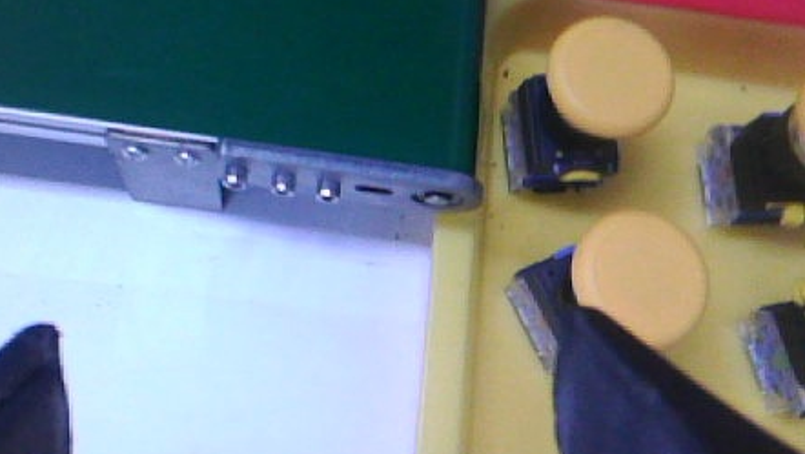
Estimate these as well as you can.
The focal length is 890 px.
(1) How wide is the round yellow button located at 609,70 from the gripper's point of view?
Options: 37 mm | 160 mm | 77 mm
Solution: 37 mm
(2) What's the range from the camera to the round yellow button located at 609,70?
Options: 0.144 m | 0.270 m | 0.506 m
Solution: 0.270 m
